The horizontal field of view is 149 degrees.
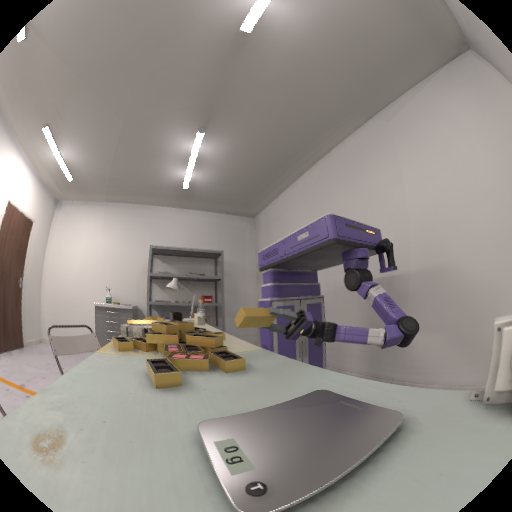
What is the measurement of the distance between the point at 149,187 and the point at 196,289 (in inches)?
74.99

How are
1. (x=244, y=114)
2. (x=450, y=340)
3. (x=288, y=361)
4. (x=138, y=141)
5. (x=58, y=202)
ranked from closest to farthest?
(x=288, y=361) → (x=450, y=340) → (x=244, y=114) → (x=138, y=141) → (x=58, y=202)

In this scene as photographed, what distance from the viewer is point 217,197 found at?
323.5 cm

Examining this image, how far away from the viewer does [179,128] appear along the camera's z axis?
1698mm

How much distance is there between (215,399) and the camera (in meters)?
0.29

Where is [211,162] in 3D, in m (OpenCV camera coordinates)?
(-0.584, -1.227, 2.338)

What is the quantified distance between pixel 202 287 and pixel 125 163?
7.803 feet

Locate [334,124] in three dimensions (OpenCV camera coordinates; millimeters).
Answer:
(860, -1441, 1701)

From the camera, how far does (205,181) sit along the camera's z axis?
2.75m

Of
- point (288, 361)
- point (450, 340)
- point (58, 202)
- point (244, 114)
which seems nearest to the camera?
point (288, 361)

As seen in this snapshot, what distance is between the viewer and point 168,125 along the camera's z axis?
5.332 feet

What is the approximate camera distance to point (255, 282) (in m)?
3.83

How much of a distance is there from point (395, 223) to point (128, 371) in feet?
6.39

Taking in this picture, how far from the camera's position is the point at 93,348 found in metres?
0.94

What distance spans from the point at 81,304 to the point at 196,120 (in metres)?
3.27

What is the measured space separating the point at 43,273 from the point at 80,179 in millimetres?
1835

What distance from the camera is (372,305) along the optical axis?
0.78 meters

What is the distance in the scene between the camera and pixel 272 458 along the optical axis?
0.12 m

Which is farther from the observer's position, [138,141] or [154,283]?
[154,283]

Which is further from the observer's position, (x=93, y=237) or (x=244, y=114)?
(x=93, y=237)

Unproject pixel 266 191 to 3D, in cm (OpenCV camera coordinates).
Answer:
(17.3, -106.5, 312.8)

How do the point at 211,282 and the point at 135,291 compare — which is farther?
the point at 211,282

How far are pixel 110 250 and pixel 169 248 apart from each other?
118.6 cm
